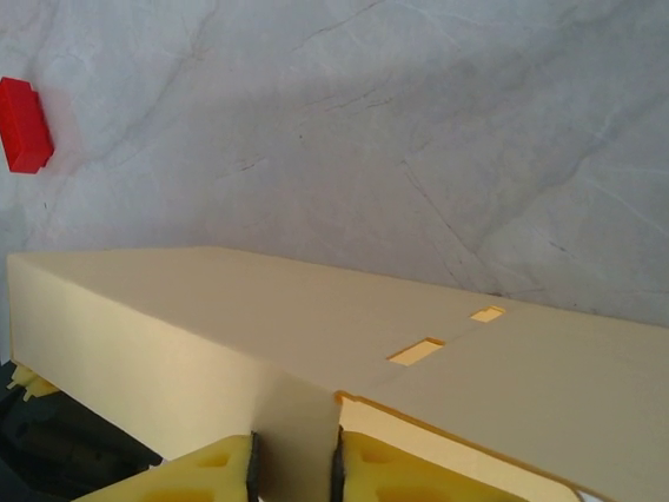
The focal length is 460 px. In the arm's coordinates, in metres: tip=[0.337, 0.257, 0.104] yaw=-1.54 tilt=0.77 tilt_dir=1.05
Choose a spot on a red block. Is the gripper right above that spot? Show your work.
Red block: pixel (20, 124)
Going straight down, the gripper lands at: (294, 458)
Gap right in the picture ≈ -0.315 m
Gap up in the picture ≈ 0.134 m
Picture right, in the arm's axes = (cos(yaw), sin(yaw)) = (cos(-1.54), sin(-1.54)) = (0.031, -1.000)
Picture up, in the arm's axes = (-sin(yaw), cos(yaw)) = (1.000, 0.031)
Move = gap right · picture right + gap up · picture up = -0.315 · (0.031, -1.000) + 0.134 · (1.000, 0.031) = (0.124, 0.319) m
Goal = tip + move = (0.337, 0.257) + (0.124, 0.319) = (0.461, 0.576) m
Distance to move = √(0.124² + 0.319²) = 0.342 m
Lined up (within 0.02 m)? 0.342 ≥ 0.02, so no
